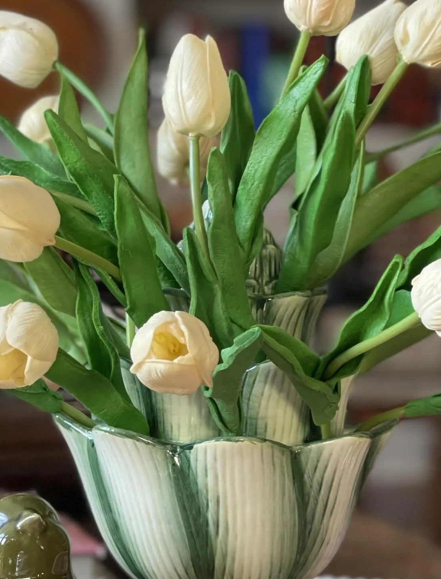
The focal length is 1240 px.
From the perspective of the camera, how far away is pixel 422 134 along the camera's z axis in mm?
637

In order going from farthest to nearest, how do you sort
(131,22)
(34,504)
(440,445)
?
(131,22) > (440,445) > (34,504)

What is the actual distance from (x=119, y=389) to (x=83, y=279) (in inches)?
2.3

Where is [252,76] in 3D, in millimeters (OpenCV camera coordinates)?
(76, -504, 2946)

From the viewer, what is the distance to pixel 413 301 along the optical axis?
49cm

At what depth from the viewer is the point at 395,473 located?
10.7ft

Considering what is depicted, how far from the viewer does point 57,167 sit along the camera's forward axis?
0.64 m

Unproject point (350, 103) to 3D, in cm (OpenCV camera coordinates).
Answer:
(6, -9, 58)

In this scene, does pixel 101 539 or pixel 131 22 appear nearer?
pixel 101 539

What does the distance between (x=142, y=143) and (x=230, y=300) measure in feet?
0.41

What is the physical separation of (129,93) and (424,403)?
0.21 m

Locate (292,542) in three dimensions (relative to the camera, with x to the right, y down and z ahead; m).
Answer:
(0.03, 0.12, 0.57)

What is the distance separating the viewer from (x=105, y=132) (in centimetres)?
68

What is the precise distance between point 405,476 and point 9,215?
290 cm

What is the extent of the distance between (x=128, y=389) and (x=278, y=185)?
0.44 feet

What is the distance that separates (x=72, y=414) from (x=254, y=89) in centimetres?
241

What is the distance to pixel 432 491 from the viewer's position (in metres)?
2.36

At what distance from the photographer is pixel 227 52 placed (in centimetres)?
297

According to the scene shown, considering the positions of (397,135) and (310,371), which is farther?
(397,135)

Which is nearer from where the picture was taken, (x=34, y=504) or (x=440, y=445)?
(x=34, y=504)

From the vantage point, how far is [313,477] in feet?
1.87

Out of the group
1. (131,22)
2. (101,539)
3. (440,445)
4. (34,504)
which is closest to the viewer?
(34,504)

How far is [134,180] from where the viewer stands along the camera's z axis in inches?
24.4
